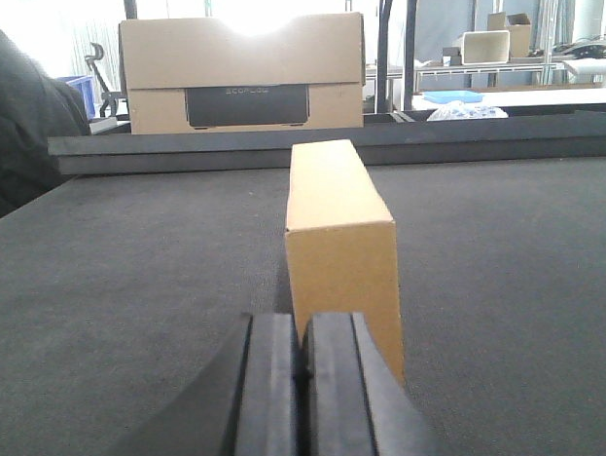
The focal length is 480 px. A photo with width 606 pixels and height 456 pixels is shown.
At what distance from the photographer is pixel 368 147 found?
95.6 cm

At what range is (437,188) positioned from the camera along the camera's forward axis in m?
0.80

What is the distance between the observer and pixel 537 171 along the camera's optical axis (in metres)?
0.87

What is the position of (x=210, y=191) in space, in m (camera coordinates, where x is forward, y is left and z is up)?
(0.831, 0.162, 0.064)

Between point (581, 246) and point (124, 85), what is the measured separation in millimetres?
893

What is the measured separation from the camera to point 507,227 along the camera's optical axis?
62.8cm

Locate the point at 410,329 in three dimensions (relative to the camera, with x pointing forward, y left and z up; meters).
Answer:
(0.418, -0.092, -0.087)

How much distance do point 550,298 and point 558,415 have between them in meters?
0.16

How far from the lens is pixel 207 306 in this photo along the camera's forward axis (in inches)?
18.24

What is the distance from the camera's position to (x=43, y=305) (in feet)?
1.59

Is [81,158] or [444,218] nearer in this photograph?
[444,218]

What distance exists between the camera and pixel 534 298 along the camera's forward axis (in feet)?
1.51

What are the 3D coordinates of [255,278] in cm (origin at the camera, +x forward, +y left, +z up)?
(51.4, 5.1, -5.4)

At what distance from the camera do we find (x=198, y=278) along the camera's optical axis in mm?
521

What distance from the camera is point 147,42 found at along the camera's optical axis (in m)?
0.90

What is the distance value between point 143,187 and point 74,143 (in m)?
0.19

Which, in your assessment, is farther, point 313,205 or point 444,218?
point 444,218

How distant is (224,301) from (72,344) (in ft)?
0.45

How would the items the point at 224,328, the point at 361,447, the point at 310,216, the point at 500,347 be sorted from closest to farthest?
the point at 361,447
the point at 310,216
the point at 500,347
the point at 224,328

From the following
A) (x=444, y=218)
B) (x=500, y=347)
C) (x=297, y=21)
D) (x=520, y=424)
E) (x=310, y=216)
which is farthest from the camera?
(x=297, y=21)

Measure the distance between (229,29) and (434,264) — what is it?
0.62 m

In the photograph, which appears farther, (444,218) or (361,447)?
(444,218)

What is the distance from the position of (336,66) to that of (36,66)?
724mm
